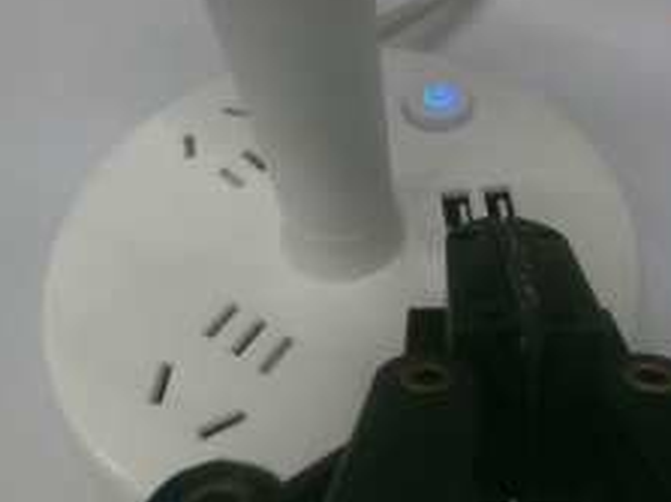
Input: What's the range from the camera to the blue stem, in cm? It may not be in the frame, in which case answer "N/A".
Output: N/A
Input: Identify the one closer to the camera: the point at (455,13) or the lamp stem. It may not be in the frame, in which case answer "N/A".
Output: lamp stem
